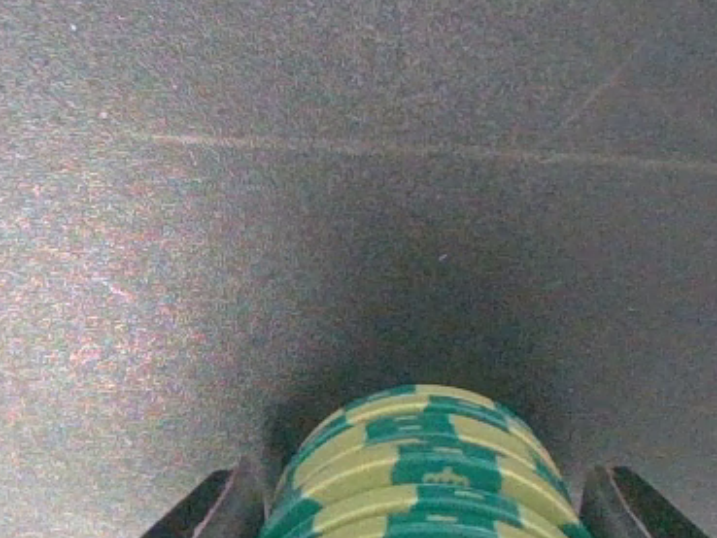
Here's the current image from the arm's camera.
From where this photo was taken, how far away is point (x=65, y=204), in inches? 3.9 in
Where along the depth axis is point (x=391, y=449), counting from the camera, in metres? 0.084 m
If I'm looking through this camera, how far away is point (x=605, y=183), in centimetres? 9.6 cm
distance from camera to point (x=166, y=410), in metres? 0.105 m
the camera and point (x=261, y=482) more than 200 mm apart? no
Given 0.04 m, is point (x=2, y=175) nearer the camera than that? no
